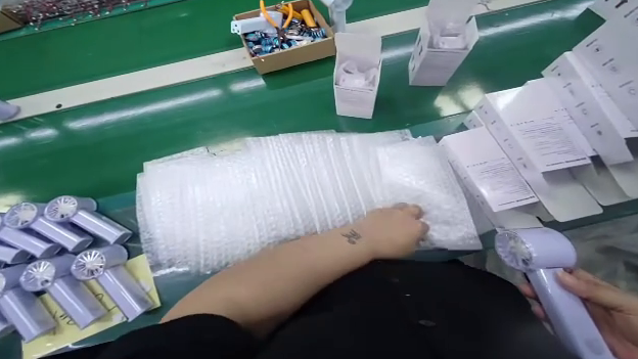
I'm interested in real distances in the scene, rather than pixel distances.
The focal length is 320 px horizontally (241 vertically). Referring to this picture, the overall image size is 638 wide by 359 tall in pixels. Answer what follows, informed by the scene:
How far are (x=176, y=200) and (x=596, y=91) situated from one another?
25.64 inches

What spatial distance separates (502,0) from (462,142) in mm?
539

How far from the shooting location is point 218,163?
22.69 inches

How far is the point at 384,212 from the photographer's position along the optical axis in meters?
0.481

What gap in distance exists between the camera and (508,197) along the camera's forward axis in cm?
52.9

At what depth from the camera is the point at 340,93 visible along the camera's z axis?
0.526 m

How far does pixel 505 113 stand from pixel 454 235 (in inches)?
10.16

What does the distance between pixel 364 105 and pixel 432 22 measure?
216mm

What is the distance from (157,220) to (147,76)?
461 mm

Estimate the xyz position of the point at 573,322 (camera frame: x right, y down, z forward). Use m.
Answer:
(0.259, 0.184, 0.398)

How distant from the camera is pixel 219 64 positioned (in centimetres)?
68.9

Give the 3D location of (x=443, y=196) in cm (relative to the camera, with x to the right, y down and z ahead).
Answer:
(20.5, 3.2, 56.1)

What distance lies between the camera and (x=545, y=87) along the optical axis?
0.469m

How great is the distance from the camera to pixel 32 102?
74.7 cm

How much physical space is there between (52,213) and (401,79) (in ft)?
2.536

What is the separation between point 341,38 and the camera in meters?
0.457

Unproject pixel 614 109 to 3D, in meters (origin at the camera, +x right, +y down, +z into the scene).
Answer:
(0.364, -0.113, 0.387)

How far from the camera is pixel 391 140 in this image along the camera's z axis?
23.77 inches
